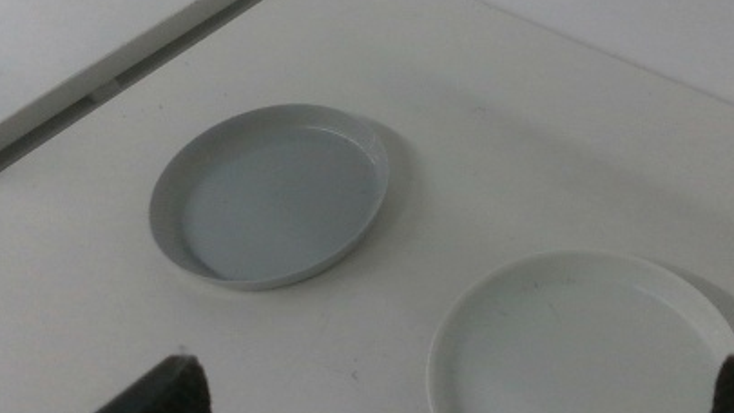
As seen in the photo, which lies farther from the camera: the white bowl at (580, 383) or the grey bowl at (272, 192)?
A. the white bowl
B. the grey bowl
B
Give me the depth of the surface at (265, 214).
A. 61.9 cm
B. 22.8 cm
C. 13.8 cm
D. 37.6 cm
A
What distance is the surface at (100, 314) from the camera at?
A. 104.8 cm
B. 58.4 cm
B
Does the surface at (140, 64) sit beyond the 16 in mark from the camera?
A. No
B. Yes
B
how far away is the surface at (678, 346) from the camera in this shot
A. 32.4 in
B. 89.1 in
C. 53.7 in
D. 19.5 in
D
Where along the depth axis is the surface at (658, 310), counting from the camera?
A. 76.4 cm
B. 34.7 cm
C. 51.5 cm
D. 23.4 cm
C
